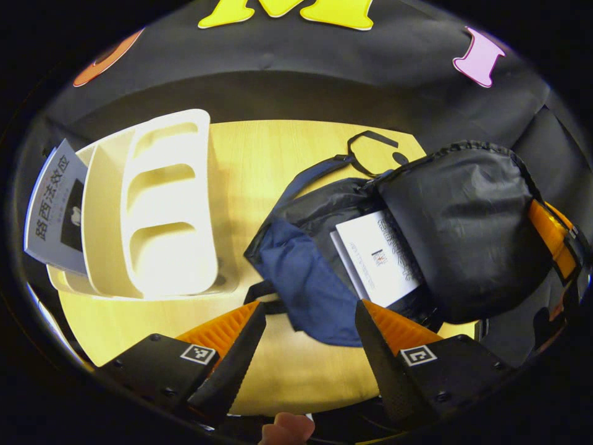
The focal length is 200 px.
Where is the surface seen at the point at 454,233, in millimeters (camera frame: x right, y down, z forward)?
(193, 15, 183)

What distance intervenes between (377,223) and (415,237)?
75mm

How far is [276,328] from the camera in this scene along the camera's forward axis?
266 millimetres

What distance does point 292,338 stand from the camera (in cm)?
26.4

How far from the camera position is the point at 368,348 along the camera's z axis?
0.094 m

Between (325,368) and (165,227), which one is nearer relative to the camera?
(165,227)

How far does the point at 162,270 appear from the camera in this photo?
14.6 cm

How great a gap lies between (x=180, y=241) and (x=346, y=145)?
1.457ft

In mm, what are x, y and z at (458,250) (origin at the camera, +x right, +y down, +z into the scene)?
(199, 39, 179)

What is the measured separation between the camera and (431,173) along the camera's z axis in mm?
203

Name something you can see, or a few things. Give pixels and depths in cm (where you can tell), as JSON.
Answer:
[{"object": "white book", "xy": [378, 262], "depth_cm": 26.7}, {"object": "grey-covered book", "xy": [50, 210]}, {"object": "cream bookshelf rack", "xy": [165, 204], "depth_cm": 15.7}, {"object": "wooden table", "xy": [264, 161], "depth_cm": 39.3}]

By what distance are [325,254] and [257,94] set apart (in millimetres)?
412

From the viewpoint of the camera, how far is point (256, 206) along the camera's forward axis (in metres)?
0.352

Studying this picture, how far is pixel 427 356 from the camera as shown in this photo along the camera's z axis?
50mm

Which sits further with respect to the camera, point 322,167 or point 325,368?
point 322,167

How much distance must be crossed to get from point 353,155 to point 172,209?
38.6 centimetres

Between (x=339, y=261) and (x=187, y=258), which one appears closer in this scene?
(x=187, y=258)

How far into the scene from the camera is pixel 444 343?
0.179 feet
